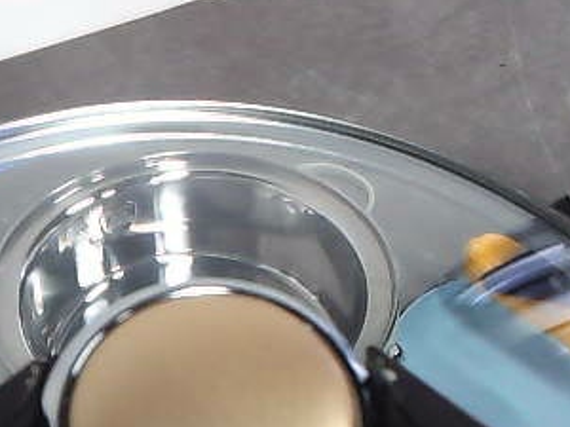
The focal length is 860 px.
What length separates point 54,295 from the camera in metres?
0.17

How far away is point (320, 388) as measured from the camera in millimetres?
104

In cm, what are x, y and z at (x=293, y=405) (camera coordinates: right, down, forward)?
(0.1, 2.3, 10.2)

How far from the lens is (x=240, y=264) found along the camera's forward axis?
0.603 feet

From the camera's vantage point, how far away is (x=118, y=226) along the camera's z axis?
181mm

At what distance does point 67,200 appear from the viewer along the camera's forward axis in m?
0.18

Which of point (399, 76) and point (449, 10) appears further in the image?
point (449, 10)

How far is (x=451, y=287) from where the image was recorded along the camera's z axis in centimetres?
18.9

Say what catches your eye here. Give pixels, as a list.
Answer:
- plate [481,382]

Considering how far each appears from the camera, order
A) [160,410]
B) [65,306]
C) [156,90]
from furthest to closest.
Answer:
[156,90], [65,306], [160,410]

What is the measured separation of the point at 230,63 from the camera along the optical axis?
2.946 ft

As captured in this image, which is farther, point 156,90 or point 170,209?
point 156,90

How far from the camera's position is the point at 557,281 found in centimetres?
18.3

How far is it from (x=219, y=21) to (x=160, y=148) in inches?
31.56

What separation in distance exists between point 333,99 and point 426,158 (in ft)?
2.19

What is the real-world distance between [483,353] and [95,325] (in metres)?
0.10

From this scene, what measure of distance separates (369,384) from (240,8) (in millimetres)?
903

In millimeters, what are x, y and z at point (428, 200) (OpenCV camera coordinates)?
(31, -3, 191)
